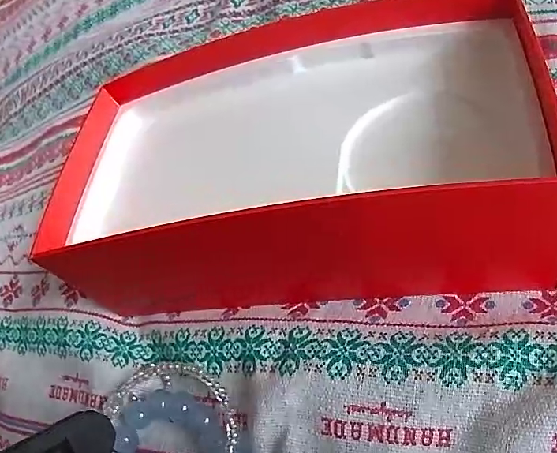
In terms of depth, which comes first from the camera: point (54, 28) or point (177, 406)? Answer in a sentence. In this photo, of point (54, 28) and point (177, 406), the one closer to the camera is point (177, 406).
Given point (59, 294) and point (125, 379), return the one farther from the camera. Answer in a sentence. Ranking point (59, 294) and point (125, 379) by depth, the farther comes out as point (59, 294).
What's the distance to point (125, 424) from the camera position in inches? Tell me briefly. Point (125, 424) sits 6.7 inches from the camera.
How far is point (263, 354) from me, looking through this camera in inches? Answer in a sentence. From the look of it, point (263, 354) is 6.1 inches from the camera.
